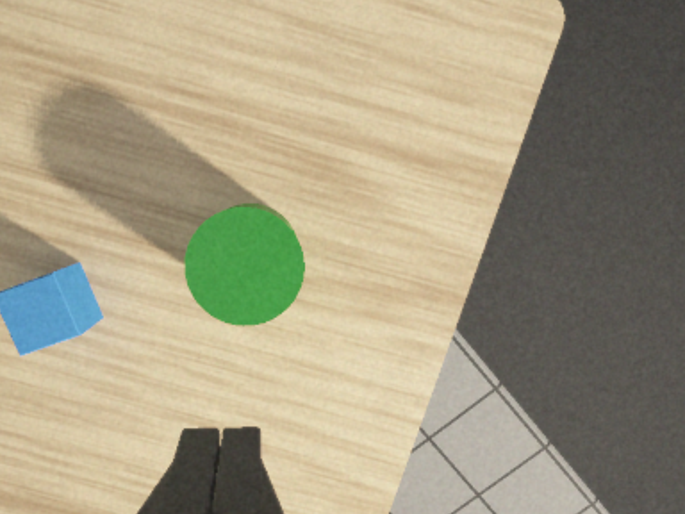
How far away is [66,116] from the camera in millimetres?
251

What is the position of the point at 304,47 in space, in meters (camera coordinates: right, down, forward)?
(-0.023, -0.116, 0.266)

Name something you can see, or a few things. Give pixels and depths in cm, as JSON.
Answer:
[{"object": "block", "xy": [49, 309], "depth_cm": 22.9}, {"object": "cylinder", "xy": [245, 265], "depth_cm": 22.0}]

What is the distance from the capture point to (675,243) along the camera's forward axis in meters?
1.257

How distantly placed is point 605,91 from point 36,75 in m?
1.220

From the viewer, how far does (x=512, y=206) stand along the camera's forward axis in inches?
46.80

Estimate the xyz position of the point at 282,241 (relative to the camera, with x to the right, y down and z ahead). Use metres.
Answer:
(-0.029, -0.007, 0.222)

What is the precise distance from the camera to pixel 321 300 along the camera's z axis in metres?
0.288

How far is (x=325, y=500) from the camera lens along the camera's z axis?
0.307 meters

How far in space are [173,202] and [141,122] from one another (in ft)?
0.159

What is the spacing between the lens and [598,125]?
1190mm

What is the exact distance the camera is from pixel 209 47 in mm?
258

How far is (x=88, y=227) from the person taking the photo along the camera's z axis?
10.27 inches
